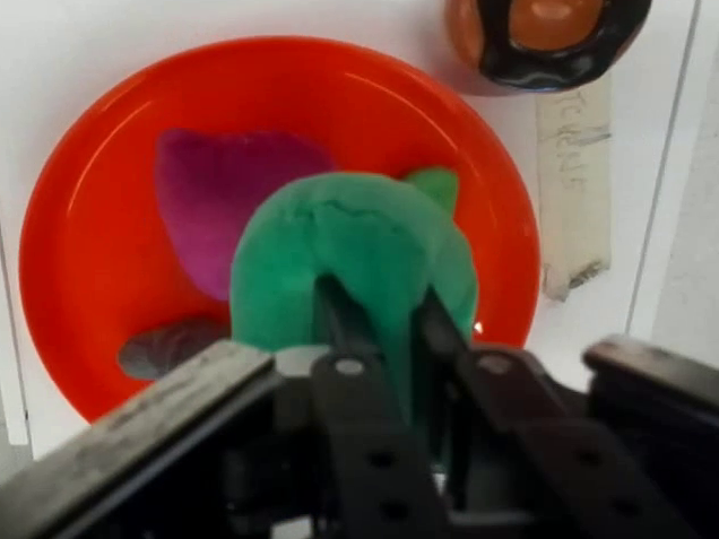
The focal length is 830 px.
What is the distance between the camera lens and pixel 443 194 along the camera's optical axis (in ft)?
0.968

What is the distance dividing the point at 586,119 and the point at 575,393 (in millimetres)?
189

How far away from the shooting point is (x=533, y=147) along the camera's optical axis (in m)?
0.307

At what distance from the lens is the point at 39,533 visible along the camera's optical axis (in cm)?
8.8

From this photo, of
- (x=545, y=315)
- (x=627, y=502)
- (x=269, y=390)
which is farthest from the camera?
(x=545, y=315)

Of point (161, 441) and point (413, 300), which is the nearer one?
point (161, 441)

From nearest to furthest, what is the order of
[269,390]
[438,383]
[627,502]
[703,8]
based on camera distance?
1. [627,502]
2. [269,390]
3. [438,383]
4. [703,8]

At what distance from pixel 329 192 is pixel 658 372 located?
0.079 meters

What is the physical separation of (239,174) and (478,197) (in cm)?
9.0

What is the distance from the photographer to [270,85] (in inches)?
11.13

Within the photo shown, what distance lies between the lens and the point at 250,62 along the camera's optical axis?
0.274 meters

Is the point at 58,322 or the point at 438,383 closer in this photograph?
the point at 438,383

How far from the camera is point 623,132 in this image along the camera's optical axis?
30.7cm

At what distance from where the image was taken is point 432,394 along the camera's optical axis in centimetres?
14.4

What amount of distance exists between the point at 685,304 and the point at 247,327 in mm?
1300

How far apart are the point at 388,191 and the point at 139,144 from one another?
0.434 ft

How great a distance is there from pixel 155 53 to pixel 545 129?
14.0cm

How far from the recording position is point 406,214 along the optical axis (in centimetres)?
17.8

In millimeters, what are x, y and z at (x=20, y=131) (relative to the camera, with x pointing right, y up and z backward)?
(-120, 49, -280)

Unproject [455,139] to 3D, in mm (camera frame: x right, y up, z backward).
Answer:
(32, 45, -295)

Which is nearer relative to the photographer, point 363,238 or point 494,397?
point 494,397

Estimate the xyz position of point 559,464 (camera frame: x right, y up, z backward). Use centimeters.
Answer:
(2.3, -2.3, -10.2)

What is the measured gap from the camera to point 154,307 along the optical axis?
0.317m
